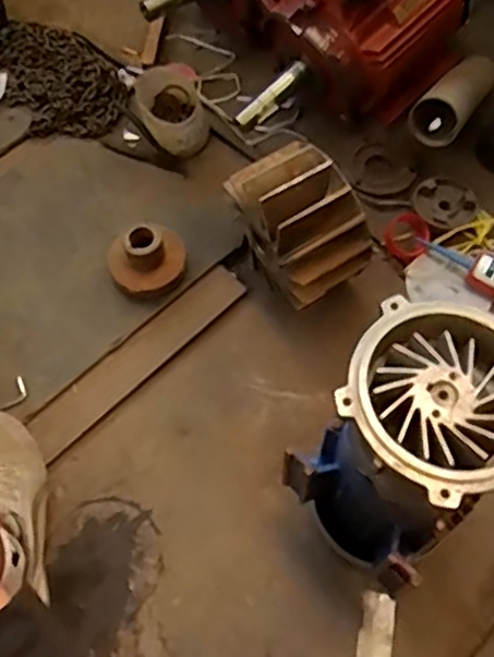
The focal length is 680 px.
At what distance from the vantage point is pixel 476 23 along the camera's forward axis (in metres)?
1.188

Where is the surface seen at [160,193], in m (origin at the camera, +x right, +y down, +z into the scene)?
(-0.153, -0.241, 1.186)

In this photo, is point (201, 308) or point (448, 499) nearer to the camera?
point (448, 499)

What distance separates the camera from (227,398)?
100.3cm

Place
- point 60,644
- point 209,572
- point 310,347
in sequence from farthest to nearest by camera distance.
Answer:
point 310,347 > point 209,572 > point 60,644

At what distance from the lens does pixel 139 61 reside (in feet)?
4.288

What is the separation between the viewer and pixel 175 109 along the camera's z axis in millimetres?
1170

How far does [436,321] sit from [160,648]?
0.547 m

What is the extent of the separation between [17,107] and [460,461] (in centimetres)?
102.8

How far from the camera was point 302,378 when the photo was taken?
101.4 centimetres

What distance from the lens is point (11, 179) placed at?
117.0cm

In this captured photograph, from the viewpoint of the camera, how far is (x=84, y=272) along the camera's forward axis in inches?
41.76

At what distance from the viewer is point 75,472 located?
3.161 feet

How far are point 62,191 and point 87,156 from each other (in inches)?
3.11

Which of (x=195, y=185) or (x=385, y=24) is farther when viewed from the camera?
(x=195, y=185)

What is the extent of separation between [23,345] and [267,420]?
1.247ft

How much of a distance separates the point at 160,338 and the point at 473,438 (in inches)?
22.68

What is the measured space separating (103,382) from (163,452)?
0.441 feet

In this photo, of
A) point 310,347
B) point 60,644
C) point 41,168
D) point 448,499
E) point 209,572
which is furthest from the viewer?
point 41,168

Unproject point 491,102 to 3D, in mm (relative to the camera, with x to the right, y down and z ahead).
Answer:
(436, -403, 1185)

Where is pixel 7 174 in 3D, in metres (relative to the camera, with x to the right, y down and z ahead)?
(-0.423, -0.271, 1.168)

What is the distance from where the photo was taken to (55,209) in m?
1.132

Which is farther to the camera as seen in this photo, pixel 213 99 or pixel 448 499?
pixel 213 99
